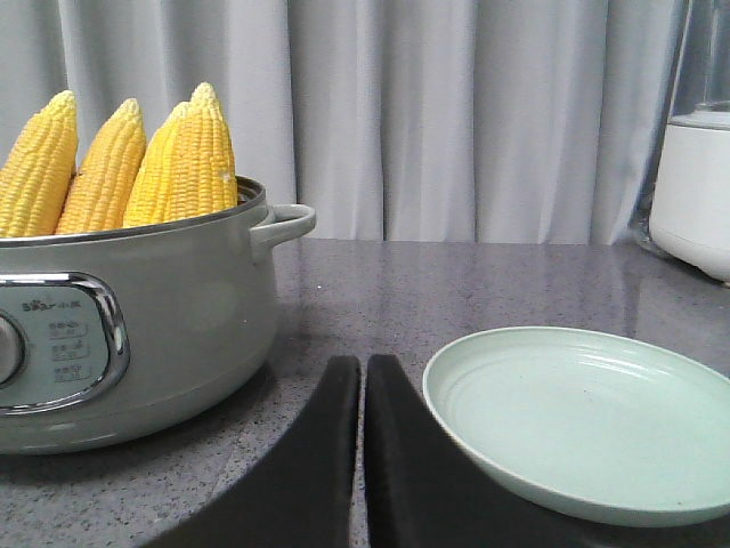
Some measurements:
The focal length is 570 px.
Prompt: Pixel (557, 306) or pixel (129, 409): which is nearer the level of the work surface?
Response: Pixel (557, 306) is lower.

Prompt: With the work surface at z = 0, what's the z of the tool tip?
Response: The drop is 5.7 inches.

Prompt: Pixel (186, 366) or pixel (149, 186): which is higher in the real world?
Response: Pixel (149, 186) is higher.

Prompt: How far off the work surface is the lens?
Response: The camera is at 8.2 inches.

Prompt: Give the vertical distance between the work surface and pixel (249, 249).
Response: It's 4.4 inches up.

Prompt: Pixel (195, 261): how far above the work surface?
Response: Its height is 4.5 inches.

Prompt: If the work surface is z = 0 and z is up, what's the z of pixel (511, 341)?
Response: It's 0.9 inches up.

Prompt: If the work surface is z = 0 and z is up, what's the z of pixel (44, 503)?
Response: Its height is 0.0 inches.

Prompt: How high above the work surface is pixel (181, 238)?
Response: It's 5.1 inches up.

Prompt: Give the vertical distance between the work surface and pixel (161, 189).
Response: It's 5.3 inches up.

